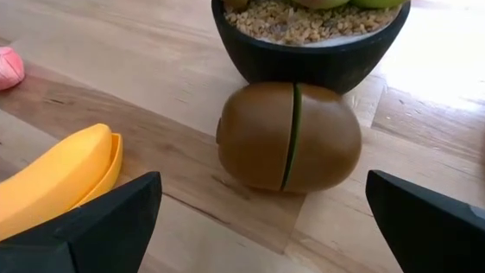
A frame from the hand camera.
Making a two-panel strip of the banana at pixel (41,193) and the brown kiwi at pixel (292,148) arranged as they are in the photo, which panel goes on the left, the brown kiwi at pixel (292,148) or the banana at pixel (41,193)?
the banana
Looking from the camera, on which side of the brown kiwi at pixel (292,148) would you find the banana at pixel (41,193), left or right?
left
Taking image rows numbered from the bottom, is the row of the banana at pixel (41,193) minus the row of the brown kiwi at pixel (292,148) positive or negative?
negative
